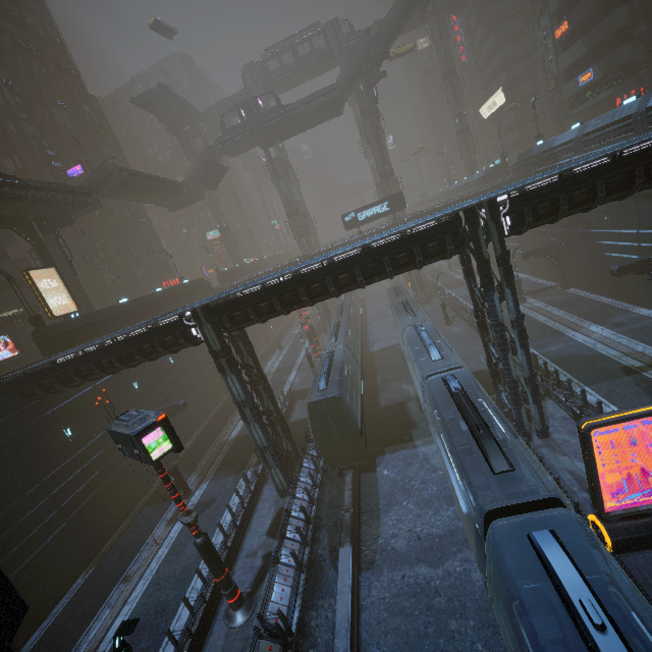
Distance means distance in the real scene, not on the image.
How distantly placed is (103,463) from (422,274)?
47.0 metres

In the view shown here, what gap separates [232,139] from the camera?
147 ft

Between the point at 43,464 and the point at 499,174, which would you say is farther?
the point at 499,174

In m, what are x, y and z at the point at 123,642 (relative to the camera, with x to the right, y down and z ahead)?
(-5.35, 8.36, 8.62)

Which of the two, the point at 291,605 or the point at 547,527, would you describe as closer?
the point at 547,527

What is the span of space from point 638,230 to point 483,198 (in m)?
17.9

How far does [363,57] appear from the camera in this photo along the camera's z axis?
40938 mm

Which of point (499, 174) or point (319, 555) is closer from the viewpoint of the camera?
point (319, 555)

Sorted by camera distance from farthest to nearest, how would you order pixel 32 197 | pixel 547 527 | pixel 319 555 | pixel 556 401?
pixel 32 197 → pixel 556 401 → pixel 319 555 → pixel 547 527

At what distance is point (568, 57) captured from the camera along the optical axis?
3625 centimetres

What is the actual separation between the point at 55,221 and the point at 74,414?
59.9 ft

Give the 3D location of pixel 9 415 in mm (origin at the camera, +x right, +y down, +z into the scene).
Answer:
(-17663, 4977, 18203)

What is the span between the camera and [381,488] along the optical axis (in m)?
18.5

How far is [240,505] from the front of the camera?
59.6 ft

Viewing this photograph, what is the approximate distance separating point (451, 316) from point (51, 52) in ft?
219

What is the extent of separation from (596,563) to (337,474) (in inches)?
555

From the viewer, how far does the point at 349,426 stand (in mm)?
18812

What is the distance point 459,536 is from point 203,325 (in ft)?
50.4

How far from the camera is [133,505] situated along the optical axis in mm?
23891

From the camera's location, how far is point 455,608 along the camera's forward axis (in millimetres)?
11922

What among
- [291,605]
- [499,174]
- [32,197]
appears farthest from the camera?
[499,174]

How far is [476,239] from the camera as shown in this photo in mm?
14000

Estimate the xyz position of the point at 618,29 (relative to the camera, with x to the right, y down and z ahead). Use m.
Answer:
(27.00, -27.37, 30.05)
